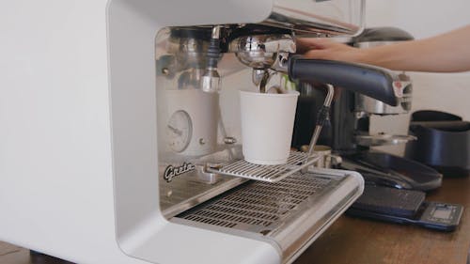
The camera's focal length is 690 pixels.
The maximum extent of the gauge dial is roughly 5.3 cm.
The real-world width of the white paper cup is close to 9.0 cm.
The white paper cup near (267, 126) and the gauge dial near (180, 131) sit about 11.2 cm from each other.
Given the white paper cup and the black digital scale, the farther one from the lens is the black digital scale.
